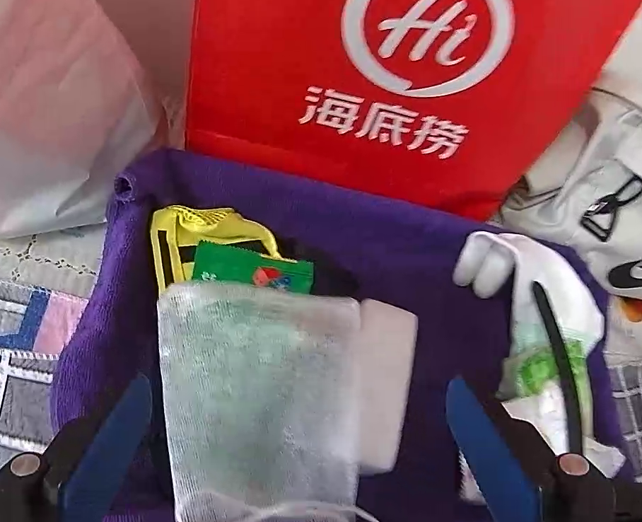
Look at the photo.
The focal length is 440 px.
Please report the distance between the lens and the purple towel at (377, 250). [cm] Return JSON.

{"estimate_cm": 29.1}

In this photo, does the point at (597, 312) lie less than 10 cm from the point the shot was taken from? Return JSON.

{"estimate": false}

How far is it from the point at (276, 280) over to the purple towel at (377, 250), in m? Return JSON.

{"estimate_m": 0.108}

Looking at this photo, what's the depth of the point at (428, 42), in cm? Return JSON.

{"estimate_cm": 19.3}

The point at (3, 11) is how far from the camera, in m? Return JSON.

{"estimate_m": 0.111}

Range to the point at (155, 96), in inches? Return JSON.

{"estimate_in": 9.7}

